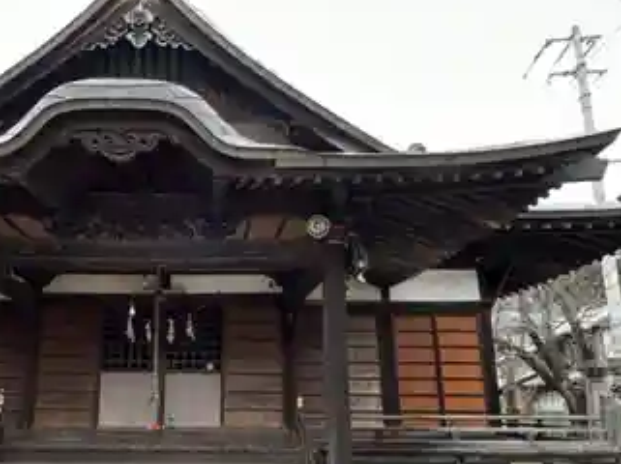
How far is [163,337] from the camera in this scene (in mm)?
9326

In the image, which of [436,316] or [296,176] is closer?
[296,176]

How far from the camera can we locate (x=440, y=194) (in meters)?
6.17

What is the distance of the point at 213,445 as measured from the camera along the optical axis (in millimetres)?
7826

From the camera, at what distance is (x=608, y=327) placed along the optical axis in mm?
17551

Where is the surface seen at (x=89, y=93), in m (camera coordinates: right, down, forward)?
(-1.79, -1.12, 5.29)

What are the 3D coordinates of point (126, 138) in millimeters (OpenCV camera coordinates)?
(-1499, -761, 5345)

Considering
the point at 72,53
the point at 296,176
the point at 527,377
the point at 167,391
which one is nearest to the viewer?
the point at 296,176

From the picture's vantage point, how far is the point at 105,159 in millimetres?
5876

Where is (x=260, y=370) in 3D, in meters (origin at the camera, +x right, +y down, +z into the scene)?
(-0.75, 1.97, 9.53)

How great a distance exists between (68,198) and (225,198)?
1.46 meters

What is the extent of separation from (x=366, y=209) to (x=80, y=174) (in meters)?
2.68

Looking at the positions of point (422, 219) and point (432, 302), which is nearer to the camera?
point (422, 219)

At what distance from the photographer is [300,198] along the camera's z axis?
6.29 m

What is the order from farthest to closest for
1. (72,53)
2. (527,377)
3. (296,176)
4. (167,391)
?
1. (527,377)
2. (167,391)
3. (72,53)
4. (296,176)

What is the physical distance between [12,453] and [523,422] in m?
6.37

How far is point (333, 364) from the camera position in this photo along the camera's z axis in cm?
618

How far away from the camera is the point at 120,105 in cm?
525

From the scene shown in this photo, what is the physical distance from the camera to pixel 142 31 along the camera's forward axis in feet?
26.1

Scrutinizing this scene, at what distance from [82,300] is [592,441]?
7.06 meters

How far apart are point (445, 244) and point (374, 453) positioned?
355 cm

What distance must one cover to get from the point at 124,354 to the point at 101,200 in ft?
12.6

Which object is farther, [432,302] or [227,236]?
[432,302]
